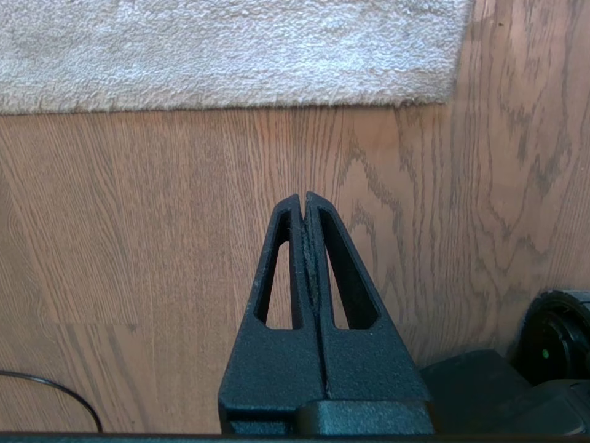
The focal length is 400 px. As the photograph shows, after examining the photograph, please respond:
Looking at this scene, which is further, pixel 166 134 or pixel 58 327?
pixel 58 327

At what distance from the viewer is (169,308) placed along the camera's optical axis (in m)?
0.515

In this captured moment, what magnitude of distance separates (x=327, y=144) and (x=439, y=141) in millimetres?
119

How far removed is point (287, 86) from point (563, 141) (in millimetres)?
301

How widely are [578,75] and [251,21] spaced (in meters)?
0.328

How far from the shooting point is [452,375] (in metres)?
0.472

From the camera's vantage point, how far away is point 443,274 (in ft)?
1.645

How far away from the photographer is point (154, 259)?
48.5cm

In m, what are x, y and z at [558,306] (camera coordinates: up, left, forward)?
(-0.097, -0.300, 0.466)

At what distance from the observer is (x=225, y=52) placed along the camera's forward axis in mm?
383

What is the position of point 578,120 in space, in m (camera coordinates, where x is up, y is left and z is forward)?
(0.104, -0.293, 0.429)

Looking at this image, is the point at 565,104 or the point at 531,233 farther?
the point at 531,233

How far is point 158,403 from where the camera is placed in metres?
0.584

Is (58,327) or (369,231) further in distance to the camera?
(58,327)

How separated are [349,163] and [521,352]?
325mm

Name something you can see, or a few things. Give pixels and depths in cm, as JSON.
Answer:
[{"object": "base wheel", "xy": [587, 331], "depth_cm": 42.8}]

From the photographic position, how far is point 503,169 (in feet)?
1.474

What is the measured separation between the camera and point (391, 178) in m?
0.451
